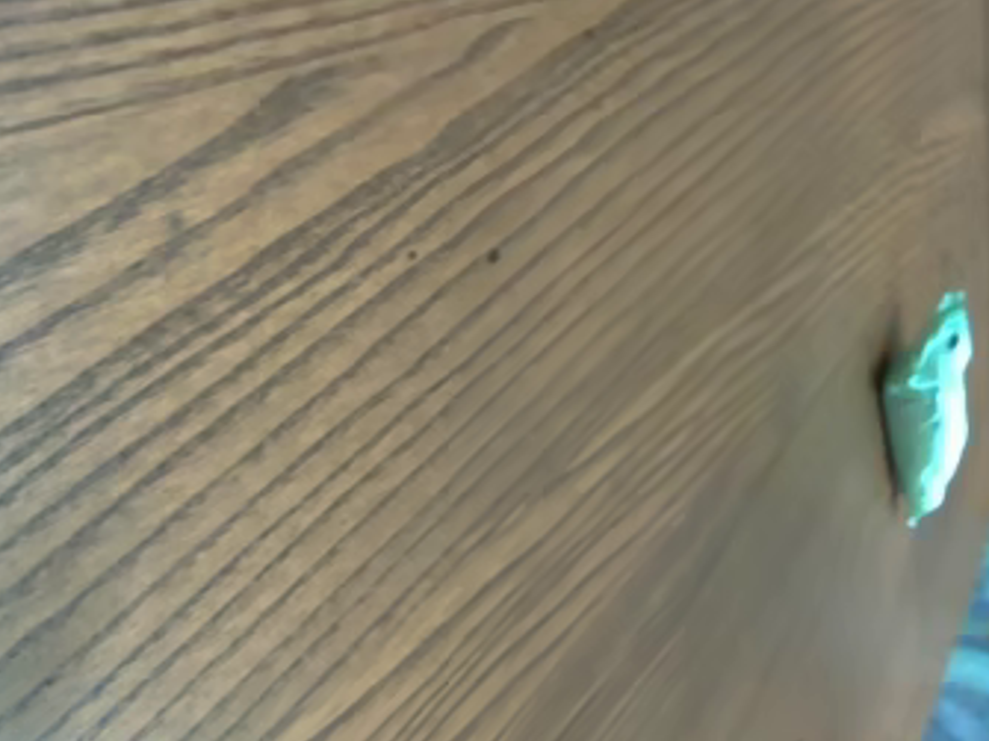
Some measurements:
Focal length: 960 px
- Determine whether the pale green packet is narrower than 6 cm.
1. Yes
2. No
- 1.
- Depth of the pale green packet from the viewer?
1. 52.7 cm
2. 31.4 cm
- 1.
